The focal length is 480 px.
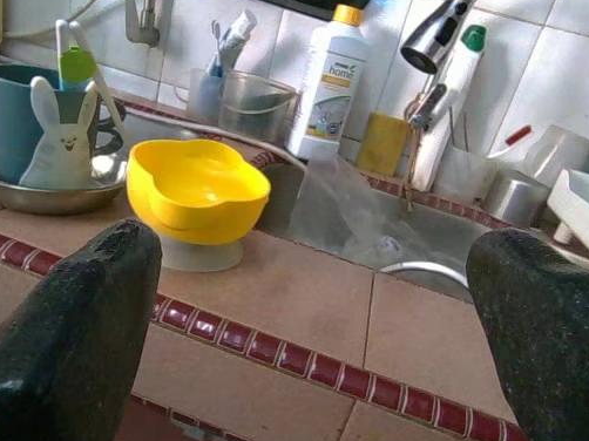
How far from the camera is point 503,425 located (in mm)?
281

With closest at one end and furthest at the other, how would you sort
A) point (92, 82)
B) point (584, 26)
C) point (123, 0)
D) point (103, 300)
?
point (103, 300)
point (92, 82)
point (584, 26)
point (123, 0)

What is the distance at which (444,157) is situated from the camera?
0.731m

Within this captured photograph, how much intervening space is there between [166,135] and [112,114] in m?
0.392

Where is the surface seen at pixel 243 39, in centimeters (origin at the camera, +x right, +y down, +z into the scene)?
(-7.8, -27.5, 71.4)

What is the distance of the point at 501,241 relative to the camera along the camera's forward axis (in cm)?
9.3

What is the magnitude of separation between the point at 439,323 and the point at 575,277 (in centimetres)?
31.7

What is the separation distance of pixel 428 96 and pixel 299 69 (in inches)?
8.64

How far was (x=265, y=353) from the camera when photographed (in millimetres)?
291

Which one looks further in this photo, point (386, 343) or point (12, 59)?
point (12, 59)

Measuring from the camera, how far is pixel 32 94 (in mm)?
323

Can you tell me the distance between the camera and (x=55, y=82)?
0.392 meters

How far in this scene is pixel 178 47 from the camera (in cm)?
81.0

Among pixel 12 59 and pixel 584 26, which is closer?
pixel 584 26

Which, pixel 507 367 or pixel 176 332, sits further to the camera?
pixel 176 332

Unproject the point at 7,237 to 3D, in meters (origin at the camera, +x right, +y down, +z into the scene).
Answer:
(-0.203, 0.012, 0.325)

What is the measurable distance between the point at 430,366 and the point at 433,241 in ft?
1.460

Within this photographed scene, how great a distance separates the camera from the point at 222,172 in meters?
0.415

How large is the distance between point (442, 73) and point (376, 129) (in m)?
0.128

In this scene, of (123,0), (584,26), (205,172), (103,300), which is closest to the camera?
(103,300)

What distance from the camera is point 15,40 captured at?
2.803 feet

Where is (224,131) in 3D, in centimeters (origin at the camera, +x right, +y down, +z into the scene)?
(-10.8, -13.6, 72.6)

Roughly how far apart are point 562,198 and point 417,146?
0.694ft
